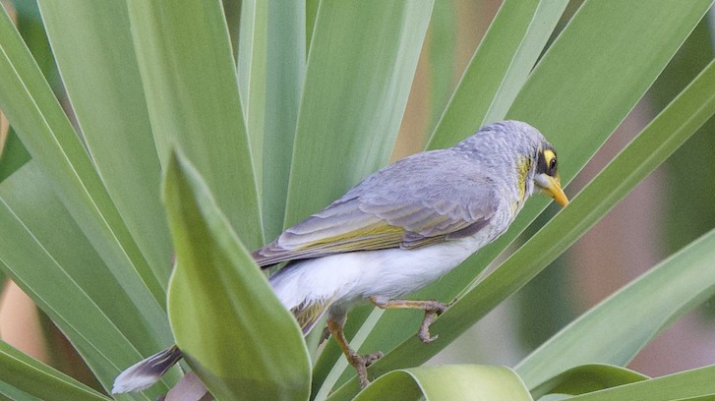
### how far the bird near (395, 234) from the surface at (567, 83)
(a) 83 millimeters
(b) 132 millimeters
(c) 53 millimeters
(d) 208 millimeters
b

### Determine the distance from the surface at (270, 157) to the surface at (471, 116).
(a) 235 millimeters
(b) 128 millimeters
b

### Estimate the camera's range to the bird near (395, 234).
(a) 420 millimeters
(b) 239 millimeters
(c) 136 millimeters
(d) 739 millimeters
d

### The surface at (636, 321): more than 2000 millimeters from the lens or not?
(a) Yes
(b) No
b

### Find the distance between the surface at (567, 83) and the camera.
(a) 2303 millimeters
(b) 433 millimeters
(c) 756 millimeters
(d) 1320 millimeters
c

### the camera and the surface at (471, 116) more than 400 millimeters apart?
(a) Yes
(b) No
a

